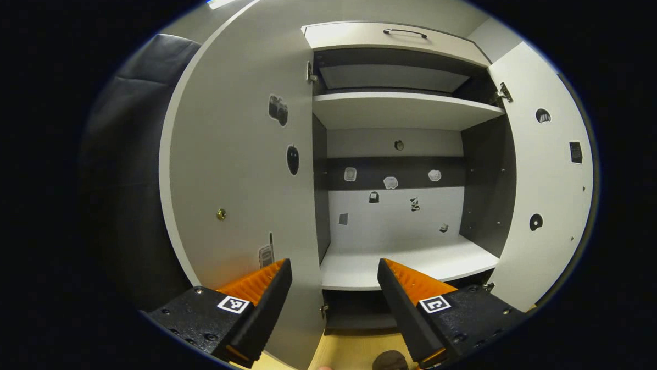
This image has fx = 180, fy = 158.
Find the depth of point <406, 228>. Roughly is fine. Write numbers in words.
fifty-four centimetres

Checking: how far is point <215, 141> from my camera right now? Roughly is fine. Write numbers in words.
nine centimetres

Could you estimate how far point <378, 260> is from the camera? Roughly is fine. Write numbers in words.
forty-three centimetres

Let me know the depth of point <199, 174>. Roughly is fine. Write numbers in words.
eight centimetres

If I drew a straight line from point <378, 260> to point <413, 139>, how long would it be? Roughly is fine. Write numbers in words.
forty-four centimetres

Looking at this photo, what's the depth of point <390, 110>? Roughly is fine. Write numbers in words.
thirty-seven centimetres

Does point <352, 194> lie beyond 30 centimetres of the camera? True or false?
true

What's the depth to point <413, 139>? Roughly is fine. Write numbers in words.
fifty-two centimetres

